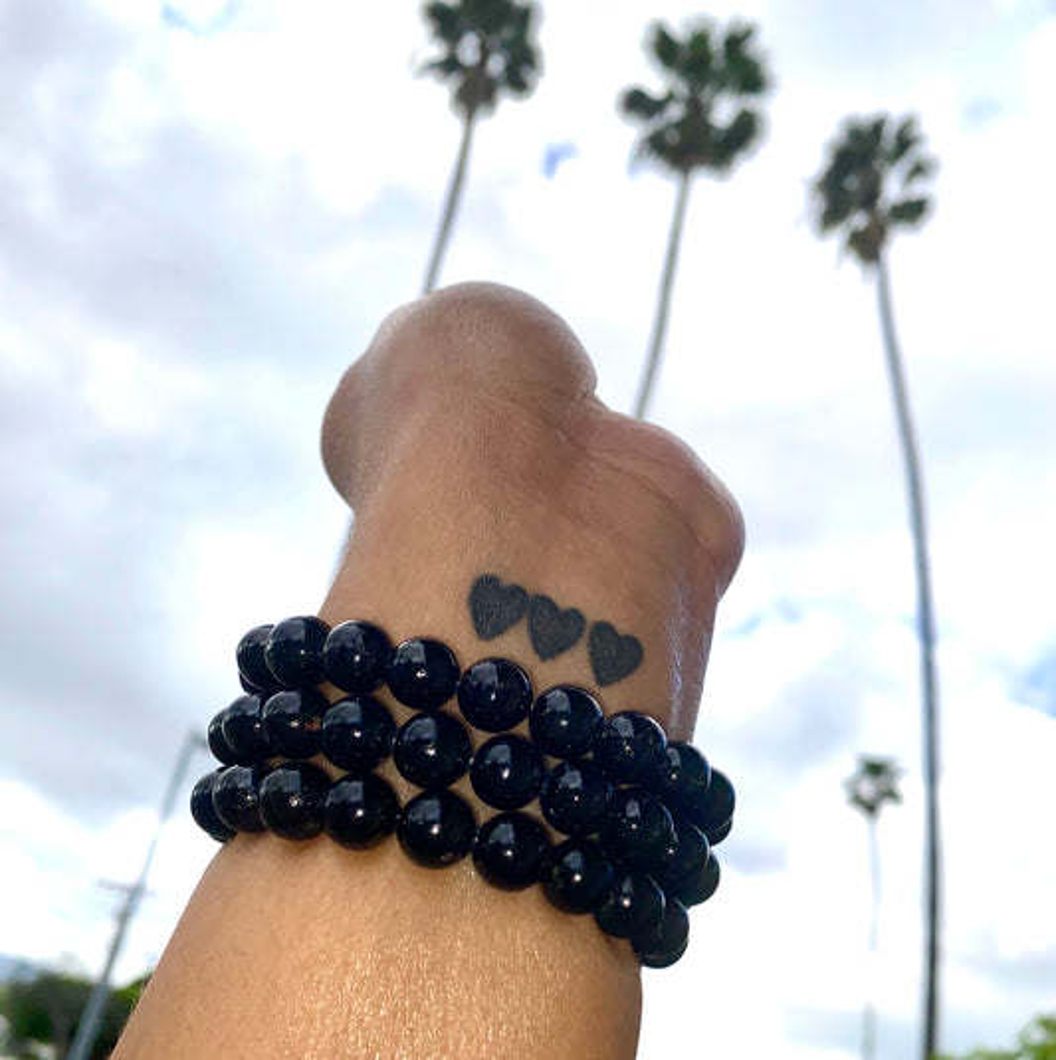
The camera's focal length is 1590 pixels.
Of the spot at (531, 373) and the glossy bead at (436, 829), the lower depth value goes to the glossy bead at (436, 829).
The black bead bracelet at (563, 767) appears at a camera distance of 22 cm.
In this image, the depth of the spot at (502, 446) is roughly 24 cm.
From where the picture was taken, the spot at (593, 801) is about 22 cm away.
